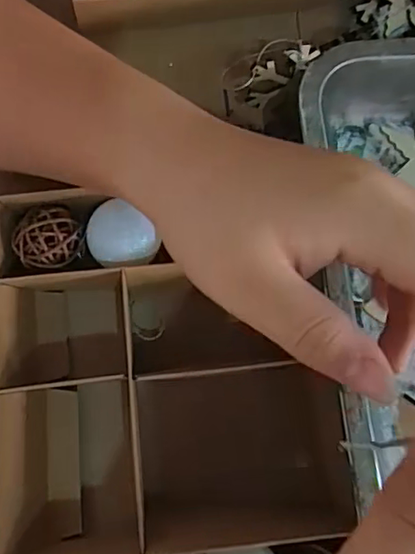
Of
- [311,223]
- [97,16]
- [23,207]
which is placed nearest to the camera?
[311,223]

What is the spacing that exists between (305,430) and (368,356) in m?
0.127

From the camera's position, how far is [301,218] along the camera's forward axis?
172mm

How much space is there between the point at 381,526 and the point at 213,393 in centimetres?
15.3

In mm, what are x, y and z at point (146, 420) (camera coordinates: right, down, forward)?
(-32, 70, 293)

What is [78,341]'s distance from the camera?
292 mm

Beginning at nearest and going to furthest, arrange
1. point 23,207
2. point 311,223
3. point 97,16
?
1. point 311,223
2. point 23,207
3. point 97,16

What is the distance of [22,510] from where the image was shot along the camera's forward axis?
26.1 centimetres

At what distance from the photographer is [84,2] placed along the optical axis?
0.290 metres

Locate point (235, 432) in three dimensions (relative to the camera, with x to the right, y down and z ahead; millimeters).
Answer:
(12, 73, 290)

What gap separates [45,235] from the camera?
0.866 ft

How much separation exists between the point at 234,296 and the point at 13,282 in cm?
13.2

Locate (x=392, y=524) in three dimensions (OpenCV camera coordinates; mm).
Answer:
(43, 56, 146)

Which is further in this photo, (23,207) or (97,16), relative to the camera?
(97,16)

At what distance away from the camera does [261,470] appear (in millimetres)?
283

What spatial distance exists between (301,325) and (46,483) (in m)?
0.169

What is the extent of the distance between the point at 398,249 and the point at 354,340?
0.030m

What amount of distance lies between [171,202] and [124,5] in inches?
6.72

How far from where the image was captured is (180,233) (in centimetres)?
19.0

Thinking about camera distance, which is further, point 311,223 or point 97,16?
point 97,16

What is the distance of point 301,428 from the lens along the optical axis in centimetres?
28.7

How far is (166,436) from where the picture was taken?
0.953 feet
